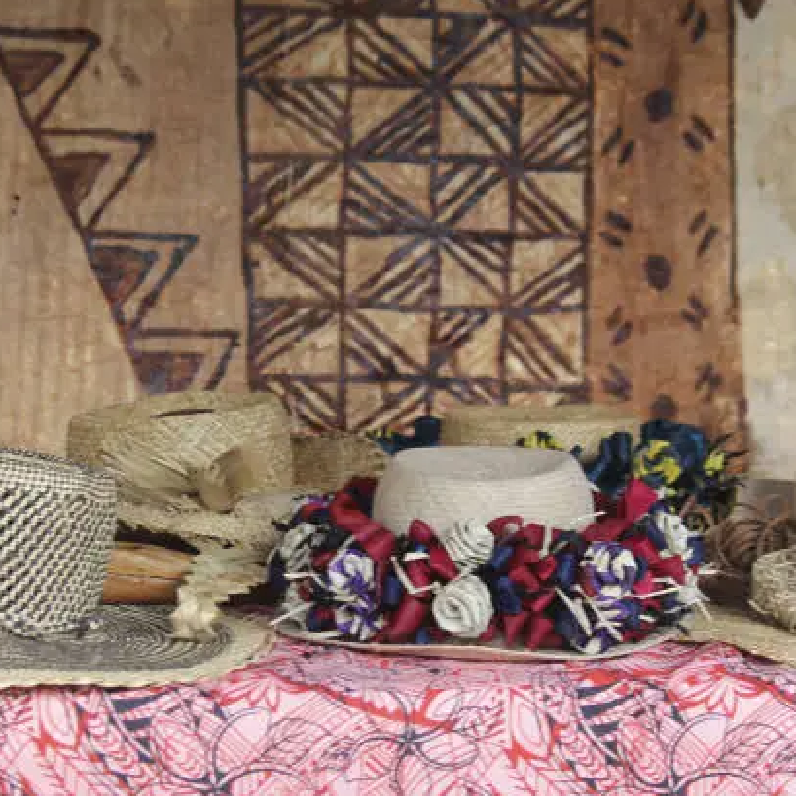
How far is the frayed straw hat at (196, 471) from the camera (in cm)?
210.7
